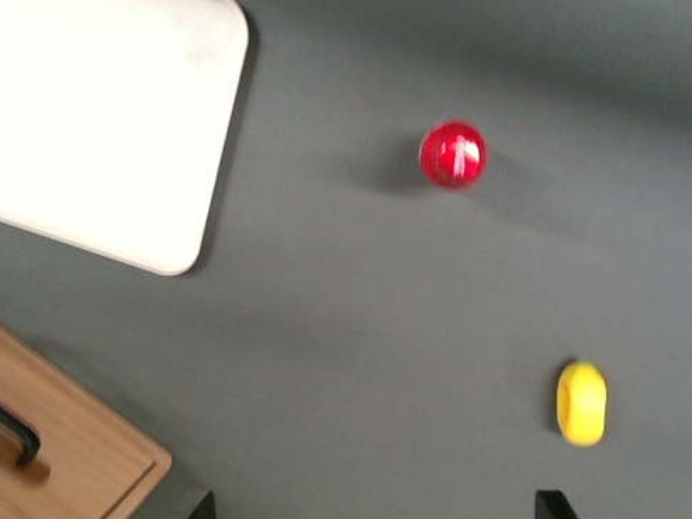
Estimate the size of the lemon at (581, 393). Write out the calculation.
True span ≈ 8.5 cm
Edge pixels: (581, 360), (581, 446)
Apparent span = 446 - 360 = 86 px
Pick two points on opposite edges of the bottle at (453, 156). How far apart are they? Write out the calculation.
True span ≈ 4.5 cm
Edge pixels: (453, 121), (453, 189)
Apparent span = 189 - 121 = 68 px
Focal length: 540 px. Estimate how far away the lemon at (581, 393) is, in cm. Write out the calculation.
Depth = focal length * true span / apparent span = 540 * 8.5 / 86 = 53.4 cm
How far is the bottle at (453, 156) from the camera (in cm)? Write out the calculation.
Depth = focal length * true span / apparent span = 540 * 4.5 / 68 = 35.7 cm
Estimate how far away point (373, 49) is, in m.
0.483
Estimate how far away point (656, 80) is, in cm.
48.3
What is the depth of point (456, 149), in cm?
33.9
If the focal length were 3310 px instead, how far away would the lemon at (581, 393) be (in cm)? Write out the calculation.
Depth = focal length * true span / apparent span = 3310 * 8.5 / 86 = 327.2 cm
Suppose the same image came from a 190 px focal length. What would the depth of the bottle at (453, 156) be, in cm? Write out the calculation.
Depth = focal length * true span / apparent span = 190 * 4.5 / 68 = 12.6 cm
